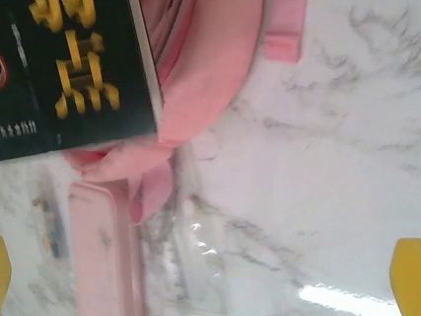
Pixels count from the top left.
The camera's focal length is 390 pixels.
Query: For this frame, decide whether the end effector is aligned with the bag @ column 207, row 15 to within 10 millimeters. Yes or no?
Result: No.
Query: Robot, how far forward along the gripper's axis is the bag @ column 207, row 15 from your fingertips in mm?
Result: Approx. 154 millimeters.
